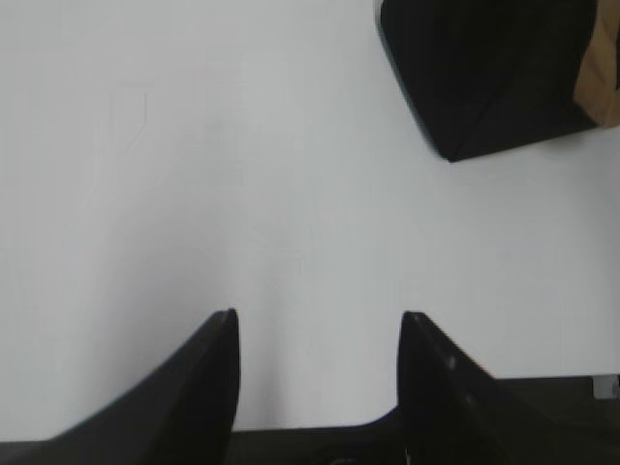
Is the surface at (x=603, y=238) or is the bag at (x=484, y=78) the farther one from the camera?
The surface at (x=603, y=238).
Report the depth value at the surface at (x=535, y=50). Report lengths in cm.
26.3 cm.
Please verify whether the lens is less than 14 cm from the surface at (x=250, y=400). Reply YES or NO.
NO.
